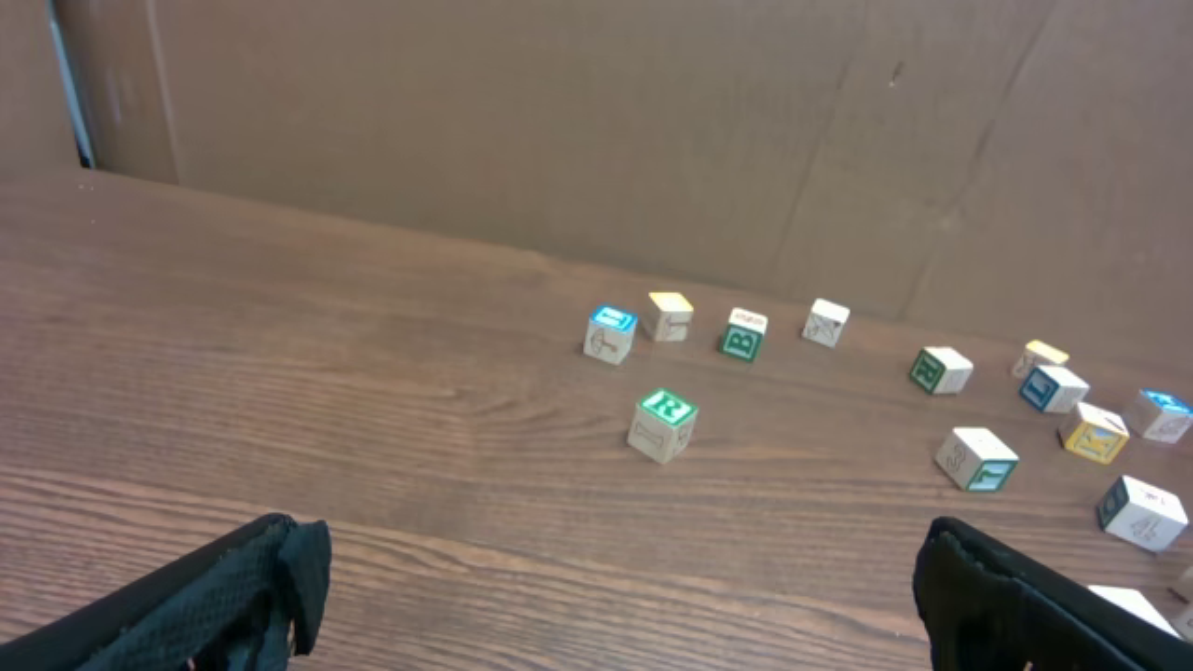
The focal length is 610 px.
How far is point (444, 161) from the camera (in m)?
0.60
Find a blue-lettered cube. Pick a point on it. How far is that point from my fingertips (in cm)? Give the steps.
Where the fingertips would meet: at (591, 552), depth ≈ 9.5 cm
Blue-lettered cube: at (610, 323), depth ≈ 45.0 cm
Ahead = object depth − fingertip depth = 45.0 − 9.5 = 35.5 cm
Right of the fingertips ≈ 1.0 cm
Down from the fingertips ≈ -4.5 cm
Straight-line distance = √(ahead² + right² + down²) = √(35.5² + 1.0² + (-4.5)²) = 35.8 cm
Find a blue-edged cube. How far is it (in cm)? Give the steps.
Location: (1054, 388)
Edges: (1036, 407), (1069, 371)
Size in pixels = √((1069 − 1036)² + (407 − 371)²) = 49 px
Actual size ≈ 3.9 cm
Depth = focal length × actual size ÷ size in pixels = 610 × 3.9 ÷ 49 = 48.6 cm
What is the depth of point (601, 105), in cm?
55.3
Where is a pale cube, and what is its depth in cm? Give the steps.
Location: (1141, 513)
Edges: (1130, 542), (1154, 488)
Size in pixels = √((1154 − 1130)² + (542 − 488)²) = 59 px
Actual size ≈ 3.8 cm
Depth = focal length × actual size ÷ size in pixels = 610 × 3.8 ÷ 59 = 39.3 cm
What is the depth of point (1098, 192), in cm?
54.9
